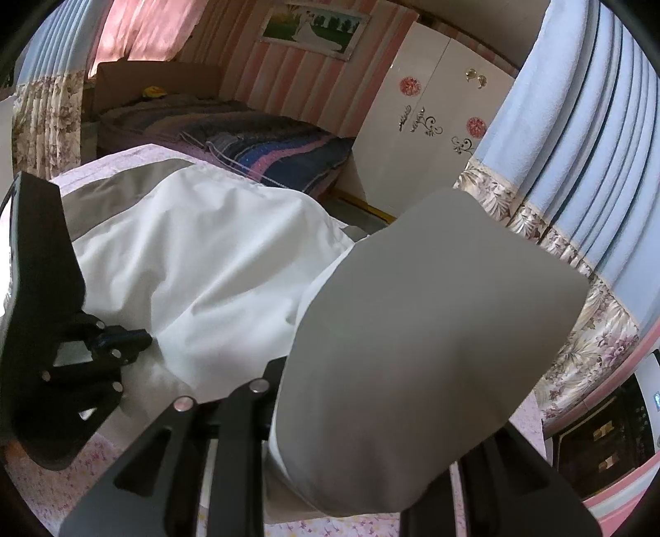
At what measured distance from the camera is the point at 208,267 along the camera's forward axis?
0.22 meters

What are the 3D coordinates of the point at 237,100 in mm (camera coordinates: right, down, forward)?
(-1259, -2302, 2693)

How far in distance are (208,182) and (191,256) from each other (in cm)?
14.3

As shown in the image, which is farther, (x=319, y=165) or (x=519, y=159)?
(x=319, y=165)

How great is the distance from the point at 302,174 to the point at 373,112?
140.8cm

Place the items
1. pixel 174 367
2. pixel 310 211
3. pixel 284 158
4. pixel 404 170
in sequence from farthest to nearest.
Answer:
pixel 404 170 > pixel 284 158 > pixel 310 211 > pixel 174 367

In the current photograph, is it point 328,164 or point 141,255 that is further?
point 328,164

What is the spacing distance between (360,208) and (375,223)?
258mm

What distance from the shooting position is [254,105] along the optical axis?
8.886 feet

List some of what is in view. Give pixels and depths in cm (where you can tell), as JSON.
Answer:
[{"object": "raised grey panel", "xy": [413, 331]}, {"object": "white wardrobe", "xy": [433, 116], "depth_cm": 193.3}, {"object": "dark striped blanket", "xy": [268, 153], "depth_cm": 127.9}, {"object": "dark cabinet", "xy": [611, 438]}]

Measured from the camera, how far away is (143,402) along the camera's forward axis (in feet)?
0.41

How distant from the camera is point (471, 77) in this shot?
1.61 meters

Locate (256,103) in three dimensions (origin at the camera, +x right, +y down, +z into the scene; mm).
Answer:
(-979, -2197, 2696)

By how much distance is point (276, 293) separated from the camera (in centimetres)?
22.8

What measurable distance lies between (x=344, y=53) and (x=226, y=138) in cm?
213.1

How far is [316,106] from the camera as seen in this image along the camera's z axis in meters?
2.61

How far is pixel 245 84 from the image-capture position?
2.55 metres

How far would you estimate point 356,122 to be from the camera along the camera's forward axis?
262.6 centimetres
